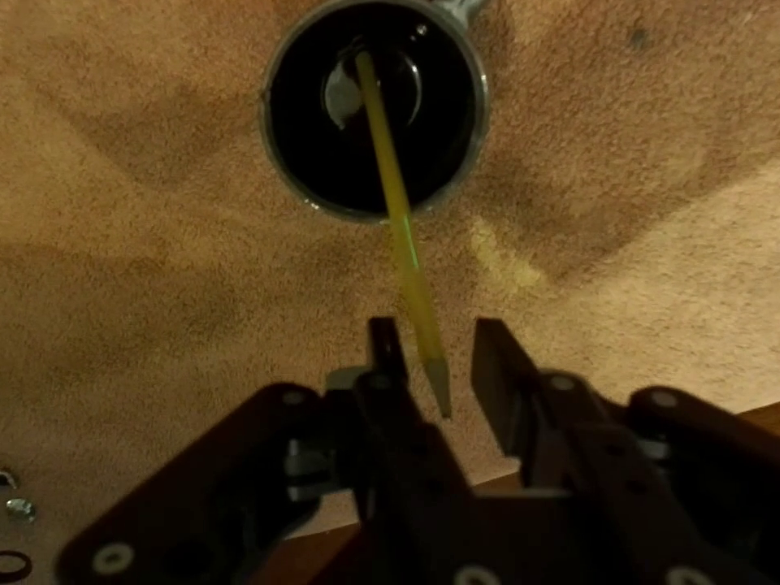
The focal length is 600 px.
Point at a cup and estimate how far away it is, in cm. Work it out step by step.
Location: (408, 31)
Edge pixels: (262, 110), (487, 110)
Apparent size = 487 - 262 = 225 px
Physical size ~ 7.4 cm
Distance = focal length * physical size / apparent size = 600 * 7.4 / 225 = 19.7 cm
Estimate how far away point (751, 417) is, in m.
0.328
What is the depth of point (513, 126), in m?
0.274
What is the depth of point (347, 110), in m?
0.267
